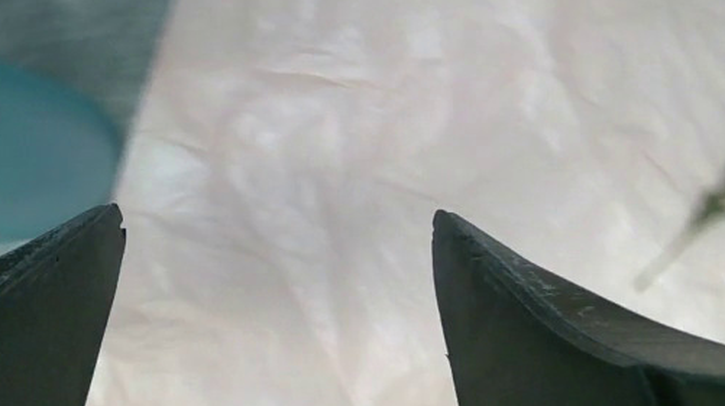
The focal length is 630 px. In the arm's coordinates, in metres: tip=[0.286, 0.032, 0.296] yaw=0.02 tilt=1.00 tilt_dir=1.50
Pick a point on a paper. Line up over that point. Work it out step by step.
Paper: pixel (466, 44)
Where the gripper would land: (235, 219)
Gap right in the picture ≈ 0.164 m
Gap up in the picture ≈ 0.129 m
Picture right, in the arm's axes = (cos(yaw), sin(yaw)) = (cos(0.02), sin(0.02)) = (1.000, 0.020)
Picture up, in the arm's axes = (-sin(yaw), cos(yaw)) = (-0.020, 1.000)
Move = gap right × picture right + gap up × picture up = 0.164 × (1.000, 0.020) + 0.129 × (-0.020, 1.000) = (0.161, 0.132) m
New position = tip + move = (0.286, 0.032) + (0.161, 0.132) = (0.447, 0.164) m
Distance to move = √(0.161² + 0.132²) = 0.208 m
Lined up to begin with (within 0.02 m)? 0.208 ≥ 0.02, so no
